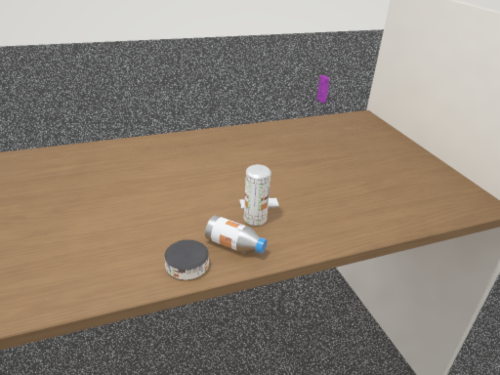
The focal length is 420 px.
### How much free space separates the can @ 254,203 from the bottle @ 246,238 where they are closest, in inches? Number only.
1.9

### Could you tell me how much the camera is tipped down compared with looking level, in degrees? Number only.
33

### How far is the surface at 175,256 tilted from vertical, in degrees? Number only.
90

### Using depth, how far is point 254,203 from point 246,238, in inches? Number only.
3.9

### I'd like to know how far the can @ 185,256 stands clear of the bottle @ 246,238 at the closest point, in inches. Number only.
1.2

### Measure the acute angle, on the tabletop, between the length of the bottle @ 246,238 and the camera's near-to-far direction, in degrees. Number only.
65

